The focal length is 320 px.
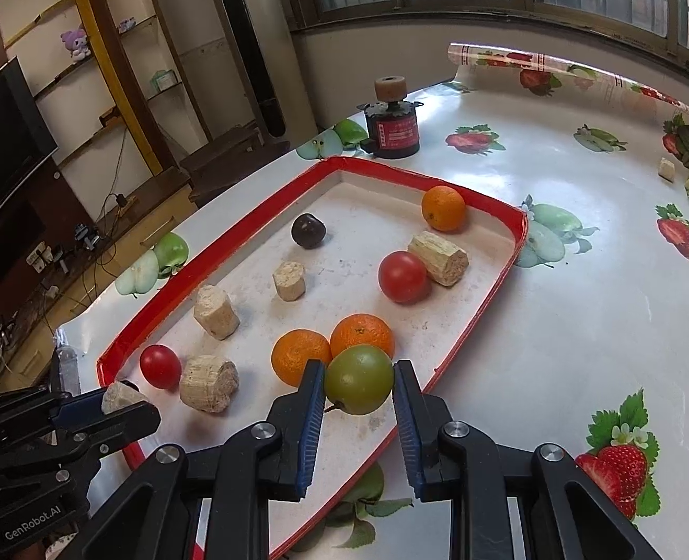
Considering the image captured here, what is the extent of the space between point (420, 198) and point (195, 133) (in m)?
1.980

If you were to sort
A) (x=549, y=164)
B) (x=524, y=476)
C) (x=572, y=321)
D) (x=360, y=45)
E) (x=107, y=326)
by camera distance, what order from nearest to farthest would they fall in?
1. (x=524, y=476)
2. (x=572, y=321)
3. (x=107, y=326)
4. (x=549, y=164)
5. (x=360, y=45)

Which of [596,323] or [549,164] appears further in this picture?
[549,164]

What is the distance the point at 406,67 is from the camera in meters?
1.304

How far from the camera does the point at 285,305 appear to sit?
0.231 metres

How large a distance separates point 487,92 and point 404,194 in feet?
1.150

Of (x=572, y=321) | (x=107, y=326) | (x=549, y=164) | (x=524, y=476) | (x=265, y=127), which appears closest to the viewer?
(x=524, y=476)

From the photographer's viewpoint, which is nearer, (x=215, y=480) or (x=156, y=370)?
(x=215, y=480)

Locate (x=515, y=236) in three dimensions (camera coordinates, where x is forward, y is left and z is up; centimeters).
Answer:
(21.1, -12.5, 3.3)

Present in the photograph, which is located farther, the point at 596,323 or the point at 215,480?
the point at 596,323

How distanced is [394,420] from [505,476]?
0.341ft

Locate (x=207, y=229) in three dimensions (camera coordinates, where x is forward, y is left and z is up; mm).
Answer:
(310, 142, 53)

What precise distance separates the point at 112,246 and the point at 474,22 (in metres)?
1.966

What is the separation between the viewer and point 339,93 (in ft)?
5.691

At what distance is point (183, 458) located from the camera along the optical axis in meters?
0.065

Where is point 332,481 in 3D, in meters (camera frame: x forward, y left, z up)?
(0.145, 0.007, -0.105)

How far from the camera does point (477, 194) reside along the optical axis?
0.225 meters

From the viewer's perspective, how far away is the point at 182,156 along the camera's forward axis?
1.774m

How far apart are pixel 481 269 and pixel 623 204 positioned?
0.193 meters

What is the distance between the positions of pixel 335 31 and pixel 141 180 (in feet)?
4.789

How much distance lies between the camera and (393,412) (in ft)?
0.539

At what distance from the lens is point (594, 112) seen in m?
0.341

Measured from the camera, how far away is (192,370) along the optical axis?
17.2 cm
